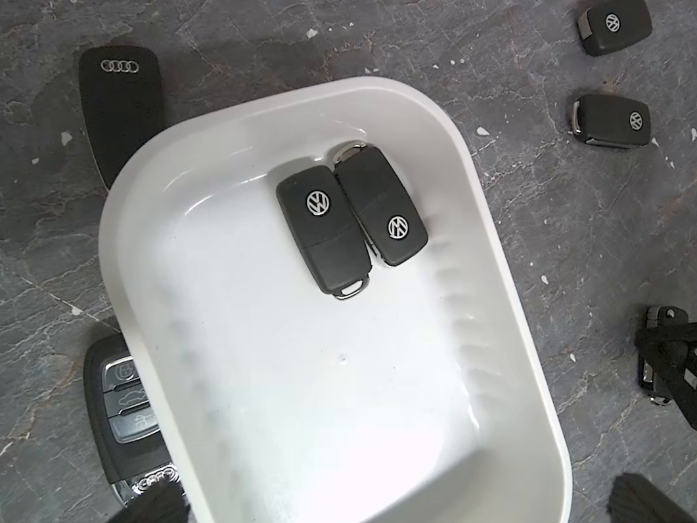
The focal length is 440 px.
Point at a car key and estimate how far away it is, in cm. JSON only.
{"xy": [382, 205], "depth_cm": 24.8}
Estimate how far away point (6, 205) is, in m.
0.204
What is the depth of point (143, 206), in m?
0.195
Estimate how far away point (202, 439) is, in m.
0.208
